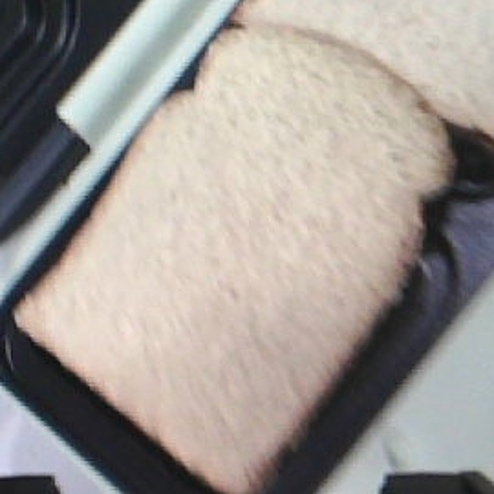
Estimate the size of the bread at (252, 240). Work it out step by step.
Actual span ≈ 11.5 cm
Endpoints: (126, 416), (377, 67)
Span in pixels = √((377 − 126)² + (416 − 67)²) = 430 px
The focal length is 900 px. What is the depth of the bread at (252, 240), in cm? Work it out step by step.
Depth = focal length × actual span / span in pixels = 900 × 11.5 / 430 = 24.1 cm
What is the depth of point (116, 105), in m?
0.305
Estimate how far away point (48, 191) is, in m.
0.320
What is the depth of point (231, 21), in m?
0.274
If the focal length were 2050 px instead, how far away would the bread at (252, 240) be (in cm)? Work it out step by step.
Depth = focal length × actual span / span in pixels = 2050 × 11.5 / 430 = 54.8 cm
